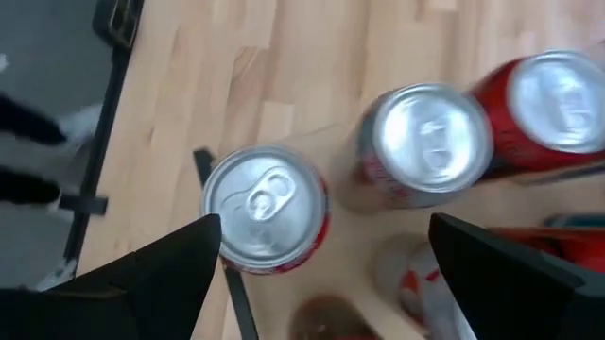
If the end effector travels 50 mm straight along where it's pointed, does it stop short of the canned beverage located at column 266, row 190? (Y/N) N
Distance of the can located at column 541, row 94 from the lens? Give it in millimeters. 149 mm.
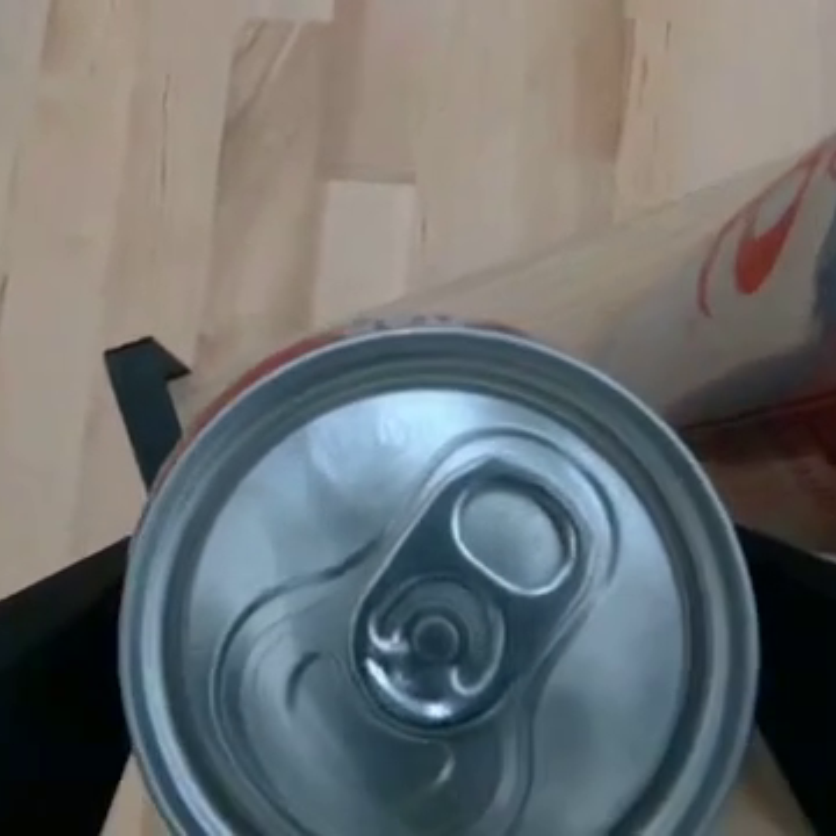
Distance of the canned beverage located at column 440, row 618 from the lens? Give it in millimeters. 76 mm.
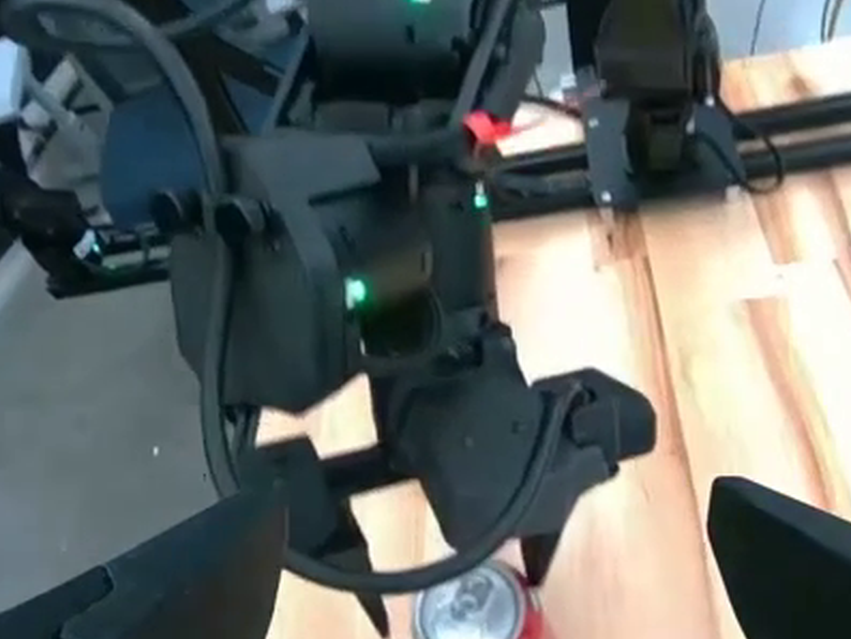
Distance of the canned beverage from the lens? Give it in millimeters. 321 mm.
